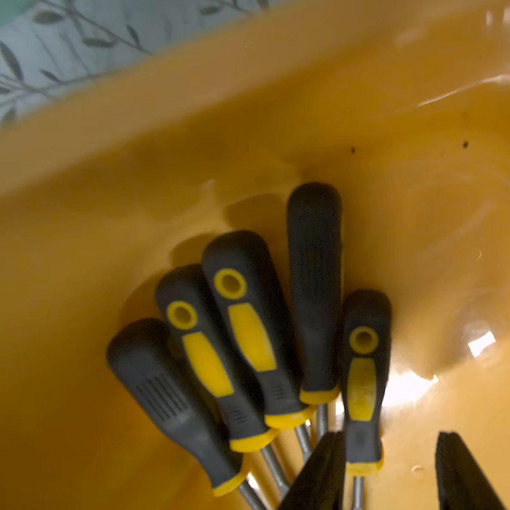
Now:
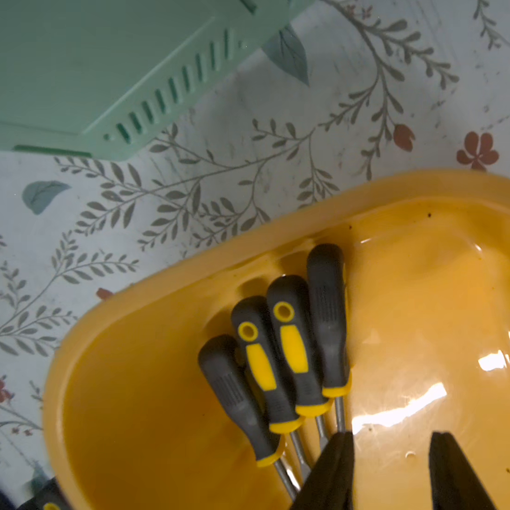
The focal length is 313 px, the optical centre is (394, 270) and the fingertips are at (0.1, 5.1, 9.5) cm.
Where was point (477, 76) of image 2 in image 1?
out of view
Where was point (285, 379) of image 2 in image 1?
[245, 379]
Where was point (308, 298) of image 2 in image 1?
[277, 262]
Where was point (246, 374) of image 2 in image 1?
[187, 372]
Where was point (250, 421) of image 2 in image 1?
[199, 436]
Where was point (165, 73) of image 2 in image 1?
out of view
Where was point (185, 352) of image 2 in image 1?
[87, 342]
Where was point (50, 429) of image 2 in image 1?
out of view
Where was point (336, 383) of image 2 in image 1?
[321, 385]
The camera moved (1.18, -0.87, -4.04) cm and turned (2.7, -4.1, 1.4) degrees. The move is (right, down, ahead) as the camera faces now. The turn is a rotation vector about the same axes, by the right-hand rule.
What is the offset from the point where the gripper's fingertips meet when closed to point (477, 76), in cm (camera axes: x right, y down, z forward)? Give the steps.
Match in image 1: out of view, so can't triangulate
Estimated depth ≈ 12.4 cm
Right of the camera ≈ 3.3 cm
Down from the camera ≈ -7.2 cm
Offset = (right, down, depth) - fingertips = (3.3, -7.2, 12.4) - (0.1, 5.1, 9.5) = (3.2, -12.3, 2.9) cm
Is that point where the fingertips would close? no
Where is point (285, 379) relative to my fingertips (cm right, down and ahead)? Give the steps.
Match in image 1: (245, 379)
Lens distortion: small, but non-square pixels can throw off triangulation
Estimated depth ≈ 14.3 cm
Right of the camera ≈ -5.0 cm
Down from the camera ≈ 4.6 cm
Offset = (right, down, depth) - fingertips = (-5.0, 4.6, 14.3) - (0.1, 5.1, 9.5) = (-5.1, -0.5, 4.8) cm
Is that point where the fingertips would close? no
